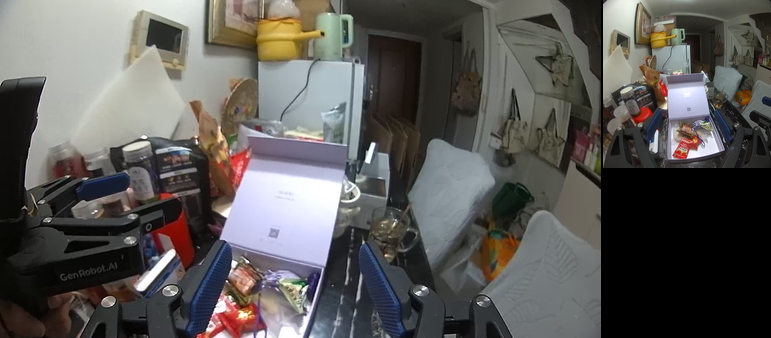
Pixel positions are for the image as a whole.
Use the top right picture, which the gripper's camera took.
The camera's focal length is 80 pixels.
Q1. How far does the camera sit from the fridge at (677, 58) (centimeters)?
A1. 100.6 cm

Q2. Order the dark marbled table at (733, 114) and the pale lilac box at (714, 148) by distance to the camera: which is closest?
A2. the pale lilac box

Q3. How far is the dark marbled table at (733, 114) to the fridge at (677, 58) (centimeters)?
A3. 89.2 cm

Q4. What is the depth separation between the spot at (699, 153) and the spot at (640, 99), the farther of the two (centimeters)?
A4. 10.0 cm

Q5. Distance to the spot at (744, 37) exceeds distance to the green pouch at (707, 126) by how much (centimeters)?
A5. 126.2 cm

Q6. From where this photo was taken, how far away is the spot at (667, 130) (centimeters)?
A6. 36.9 cm

